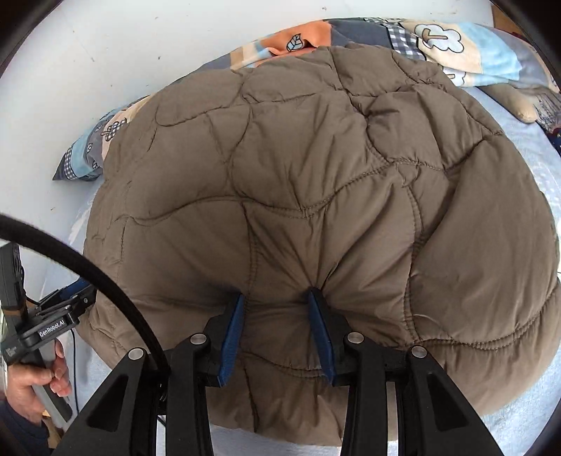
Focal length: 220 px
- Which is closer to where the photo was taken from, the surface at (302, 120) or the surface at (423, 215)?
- The surface at (423, 215)
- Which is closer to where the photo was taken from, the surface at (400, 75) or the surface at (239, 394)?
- The surface at (239, 394)
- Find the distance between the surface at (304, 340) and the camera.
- Around 103mm
